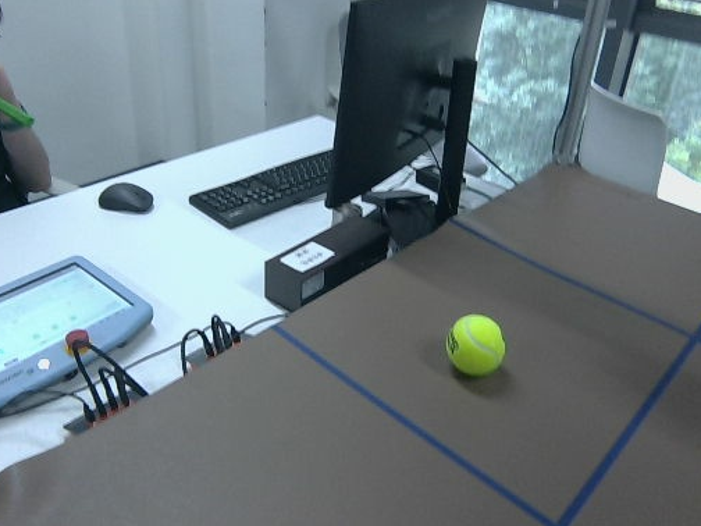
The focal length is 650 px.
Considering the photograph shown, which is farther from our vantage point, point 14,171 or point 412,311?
point 14,171

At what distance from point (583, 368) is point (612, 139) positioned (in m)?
1.420

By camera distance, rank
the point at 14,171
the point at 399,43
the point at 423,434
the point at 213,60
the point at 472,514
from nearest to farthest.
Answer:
1. the point at 472,514
2. the point at 423,434
3. the point at 399,43
4. the point at 14,171
5. the point at 213,60

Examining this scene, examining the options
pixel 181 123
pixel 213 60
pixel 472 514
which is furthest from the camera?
pixel 181 123

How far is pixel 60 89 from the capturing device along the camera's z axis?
7.969 feet

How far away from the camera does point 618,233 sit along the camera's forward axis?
1.099 meters

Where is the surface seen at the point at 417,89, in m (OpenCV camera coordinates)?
(0.117, -0.301, 1.114)

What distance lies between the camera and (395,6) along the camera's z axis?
94.6 cm

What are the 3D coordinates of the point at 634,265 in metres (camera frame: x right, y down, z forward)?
(0.443, 0.003, 1.015)

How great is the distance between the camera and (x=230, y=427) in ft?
2.213

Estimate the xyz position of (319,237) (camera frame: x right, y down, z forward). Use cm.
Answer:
(-5.3, -4.4, 108.8)

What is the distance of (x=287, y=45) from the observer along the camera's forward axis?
2.348m

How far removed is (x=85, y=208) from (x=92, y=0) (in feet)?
4.942

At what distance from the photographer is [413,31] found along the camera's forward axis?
40.15 inches

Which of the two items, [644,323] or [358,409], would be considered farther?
[644,323]

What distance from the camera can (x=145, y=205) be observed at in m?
1.250

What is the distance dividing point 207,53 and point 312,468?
6.966ft

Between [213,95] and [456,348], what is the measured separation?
6.671 feet

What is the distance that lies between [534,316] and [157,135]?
2.227 m

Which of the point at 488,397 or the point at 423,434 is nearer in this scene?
the point at 423,434

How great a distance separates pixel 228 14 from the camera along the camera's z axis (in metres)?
2.302

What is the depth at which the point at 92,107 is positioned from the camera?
2554 mm

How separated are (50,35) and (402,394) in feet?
7.203
